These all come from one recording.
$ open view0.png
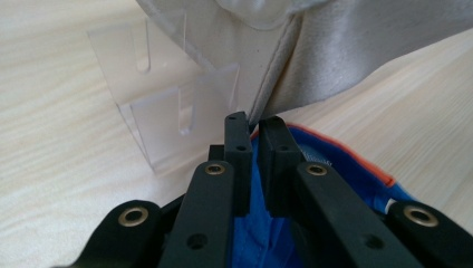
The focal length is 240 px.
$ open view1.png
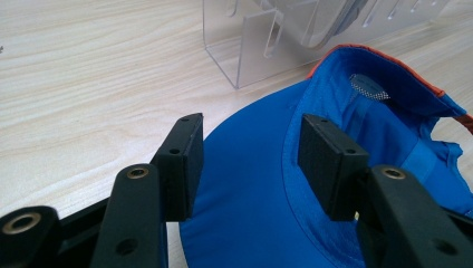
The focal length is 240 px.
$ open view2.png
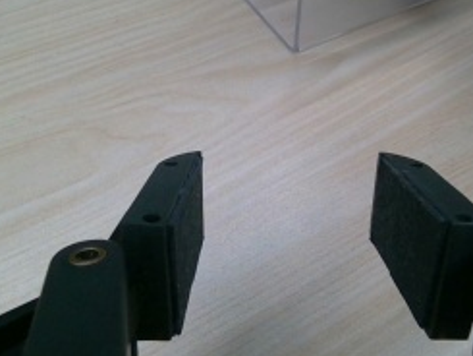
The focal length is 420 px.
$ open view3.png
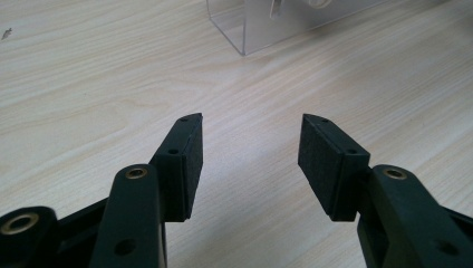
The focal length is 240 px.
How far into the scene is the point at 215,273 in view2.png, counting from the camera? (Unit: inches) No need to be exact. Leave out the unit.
6

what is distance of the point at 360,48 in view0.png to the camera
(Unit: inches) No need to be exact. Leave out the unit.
4

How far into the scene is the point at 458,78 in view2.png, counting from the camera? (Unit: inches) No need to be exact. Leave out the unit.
8

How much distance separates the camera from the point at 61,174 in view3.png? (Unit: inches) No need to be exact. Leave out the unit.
6

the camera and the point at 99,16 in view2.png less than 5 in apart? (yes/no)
no

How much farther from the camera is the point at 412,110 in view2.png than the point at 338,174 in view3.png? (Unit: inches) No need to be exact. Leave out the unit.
4

